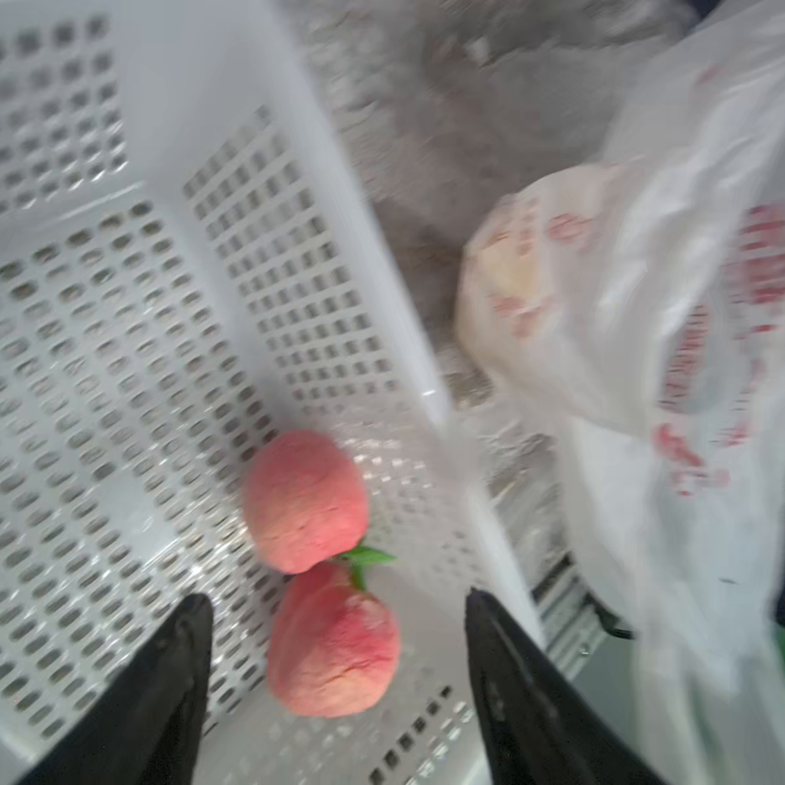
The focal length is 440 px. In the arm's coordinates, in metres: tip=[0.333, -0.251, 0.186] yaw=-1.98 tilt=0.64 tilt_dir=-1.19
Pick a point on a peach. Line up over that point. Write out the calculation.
Peach: at (336, 633)
Where the gripper would land: (203, 459)
Error right in the image ~ 0.056 m
Error up in the image ~ -0.082 m
Image right, in the arm's axes = (cos(yaw), sin(yaw)) = (cos(-1.98), sin(-1.98)) = (-0.398, -0.917)
Image up, in the arm's axes = (-sin(yaw), cos(yaw)) = (0.917, -0.398)
Move = error right * image right + error up * image up = 0.056 * (-0.398, -0.917) + (-0.082) * (0.917, -0.398) = (-0.097, -0.019) m
Goal = tip + move = (0.333, -0.251) + (-0.097, -0.019) = (0.236, -0.270) m
Distance to move = sqrt((-0.097)**2 + (-0.019)**2) = 0.099 m
Lined up already (within 0.02 m)? 0.099 >= 0.02, so no
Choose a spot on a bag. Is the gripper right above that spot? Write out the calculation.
Bag: at (672, 282)
Where the gripper would land: (203, 459)
Error right in the image ~ 0.136 m
Error up in the image ~ 0.078 m
Image right, in the arm's axes = (cos(yaw), sin(yaw)) = (cos(-1.98), sin(-1.98)) = (-0.398, -0.917)
Image up, in the arm's axes = (-sin(yaw), cos(yaw)) = (0.917, -0.398)
Move = error right * image right + error up * image up = 0.136 * (-0.398, -0.917) + 0.078 * (0.917, -0.398) = (0.017, -0.156) m
Goal = tip + move = (0.333, -0.251) + (0.017, -0.156) = (0.350, -0.407) m
Distance to move = sqrt(0.017**2 + (-0.156)**2) = 0.157 m
Lined up (within 0.02 m)? 0.157 >= 0.02, so no
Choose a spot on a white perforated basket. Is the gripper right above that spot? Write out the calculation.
White perforated basket: at (61, 279)
Where the gripper would land: (203, 459)
Error right in the image ~ -0.065 m
Error up in the image ~ 0.089 m
Image right, in the arm's axes = (cos(yaw), sin(yaw)) = (cos(-1.98), sin(-1.98)) = (-0.398, -0.917)
Image up, in the arm's axes = (-sin(yaw), cos(yaw)) = (0.917, -0.398)
Move = error right * image right + error up * image up = -0.065 * (-0.398, -0.917) + 0.089 * (0.917, -0.398) = (0.107, 0.024) m
Goal = tip + move = (0.333, -0.251) + (0.107, 0.024) = (0.440, -0.227) m
Distance to move = sqrt(0.107**2 + 0.024**2) = 0.110 m
Lined up (within 0.02 m)? 0.110 >= 0.02, so no
